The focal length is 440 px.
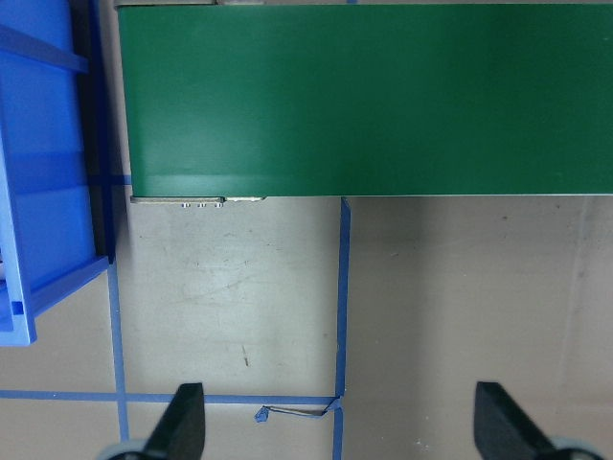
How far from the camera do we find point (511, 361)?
47.5 centimetres

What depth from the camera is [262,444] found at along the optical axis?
0.496 meters

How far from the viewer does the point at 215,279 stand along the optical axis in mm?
459

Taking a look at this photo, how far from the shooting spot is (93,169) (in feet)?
1.434

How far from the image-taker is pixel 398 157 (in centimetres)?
36.7

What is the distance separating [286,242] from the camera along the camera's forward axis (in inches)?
17.78

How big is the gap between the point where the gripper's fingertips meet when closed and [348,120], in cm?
25.1

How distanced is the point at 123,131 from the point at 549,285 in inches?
17.94

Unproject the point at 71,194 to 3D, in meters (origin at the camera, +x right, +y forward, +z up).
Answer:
(-0.216, 0.404, 0.034)

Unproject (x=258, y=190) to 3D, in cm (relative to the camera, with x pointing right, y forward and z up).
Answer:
(-4.2, 37.1, 3.5)

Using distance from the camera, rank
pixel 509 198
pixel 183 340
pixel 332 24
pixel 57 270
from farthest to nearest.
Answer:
pixel 183 340
pixel 509 198
pixel 57 270
pixel 332 24

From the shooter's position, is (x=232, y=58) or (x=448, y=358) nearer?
(x=232, y=58)

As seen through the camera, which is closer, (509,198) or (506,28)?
(506,28)

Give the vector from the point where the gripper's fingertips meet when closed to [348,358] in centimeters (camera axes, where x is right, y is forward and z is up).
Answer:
(2.9, 31.5, -7.8)

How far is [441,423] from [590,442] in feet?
0.561

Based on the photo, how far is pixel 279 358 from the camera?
47.6cm

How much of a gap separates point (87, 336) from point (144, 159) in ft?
0.736

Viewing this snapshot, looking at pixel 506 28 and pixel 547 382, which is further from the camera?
pixel 547 382

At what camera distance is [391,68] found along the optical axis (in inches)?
13.94

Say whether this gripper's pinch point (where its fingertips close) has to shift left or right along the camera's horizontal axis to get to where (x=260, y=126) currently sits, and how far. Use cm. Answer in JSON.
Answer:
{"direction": "left", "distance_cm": 5.2}

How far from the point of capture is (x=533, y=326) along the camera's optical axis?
46.7 centimetres

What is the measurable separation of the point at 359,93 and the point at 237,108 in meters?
0.100

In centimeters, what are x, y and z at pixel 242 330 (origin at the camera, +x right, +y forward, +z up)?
(-7.0, 47.0, -10.4)

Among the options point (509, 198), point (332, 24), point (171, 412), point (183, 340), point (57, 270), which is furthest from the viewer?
point (183, 340)

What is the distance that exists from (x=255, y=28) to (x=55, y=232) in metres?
0.237

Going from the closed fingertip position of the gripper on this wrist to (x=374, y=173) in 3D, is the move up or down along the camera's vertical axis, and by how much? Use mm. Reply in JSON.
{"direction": "up", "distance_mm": 106}

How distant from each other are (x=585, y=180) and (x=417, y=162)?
14.1cm
